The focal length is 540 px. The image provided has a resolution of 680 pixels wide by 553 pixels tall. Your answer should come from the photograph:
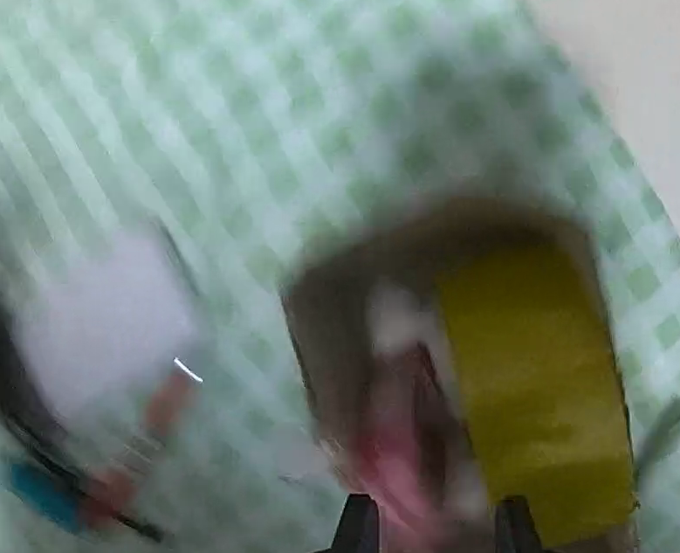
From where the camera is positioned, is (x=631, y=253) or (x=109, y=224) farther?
(x=109, y=224)

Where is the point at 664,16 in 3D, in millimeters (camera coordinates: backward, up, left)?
(-216, 143, -154)

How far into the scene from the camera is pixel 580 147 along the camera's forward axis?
223 millimetres

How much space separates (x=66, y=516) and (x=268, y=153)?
0.806ft

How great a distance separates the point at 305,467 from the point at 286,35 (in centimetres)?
21.5

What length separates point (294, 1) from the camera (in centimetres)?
24.3

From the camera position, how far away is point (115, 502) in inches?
11.30

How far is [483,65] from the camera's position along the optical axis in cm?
22.6

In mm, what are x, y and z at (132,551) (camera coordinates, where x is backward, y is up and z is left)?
(-289, -163, 138)

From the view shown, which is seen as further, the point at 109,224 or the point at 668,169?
the point at 109,224

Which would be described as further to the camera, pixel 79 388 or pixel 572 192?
pixel 79 388

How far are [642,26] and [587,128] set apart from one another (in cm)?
7.1

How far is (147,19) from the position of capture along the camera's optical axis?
0.262 metres

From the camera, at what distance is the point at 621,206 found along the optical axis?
0.221 meters

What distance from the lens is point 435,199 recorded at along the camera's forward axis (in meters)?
0.236

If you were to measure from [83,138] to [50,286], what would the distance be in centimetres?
8.6

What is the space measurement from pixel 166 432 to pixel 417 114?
206mm

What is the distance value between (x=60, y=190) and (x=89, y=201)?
24 millimetres

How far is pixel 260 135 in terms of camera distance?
0.825 feet

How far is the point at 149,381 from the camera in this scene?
0.274m

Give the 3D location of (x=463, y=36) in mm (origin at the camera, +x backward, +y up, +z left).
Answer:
(-225, 112, -51)
